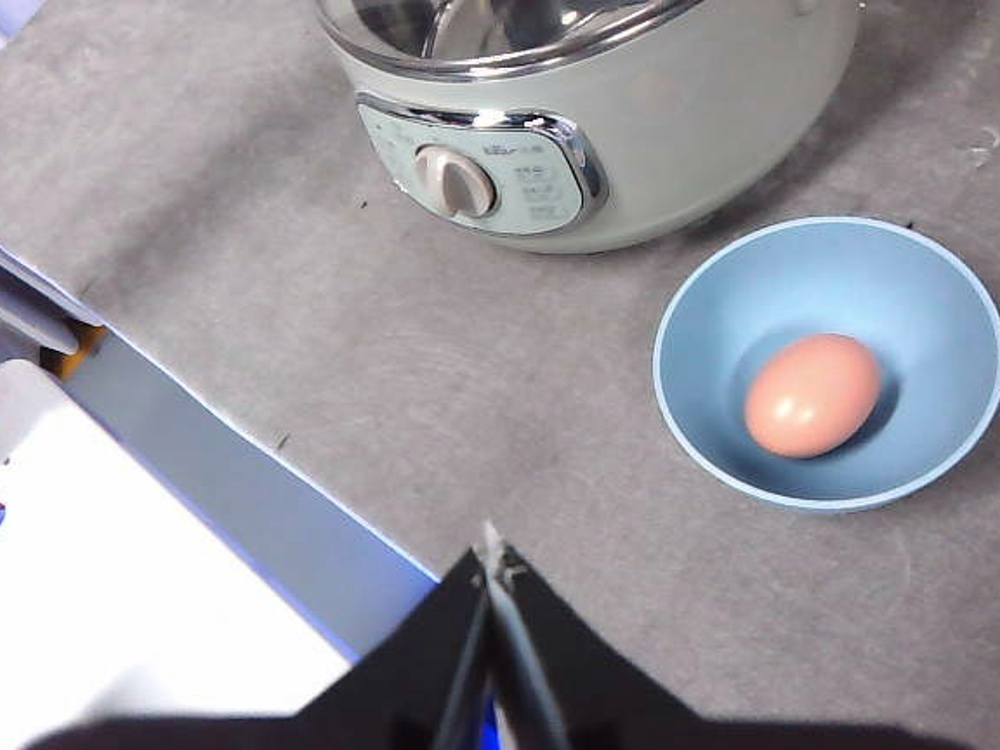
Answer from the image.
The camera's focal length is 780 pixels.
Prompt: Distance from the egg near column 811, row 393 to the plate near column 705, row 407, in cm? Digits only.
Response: 4.4

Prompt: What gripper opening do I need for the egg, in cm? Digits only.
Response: 5.7

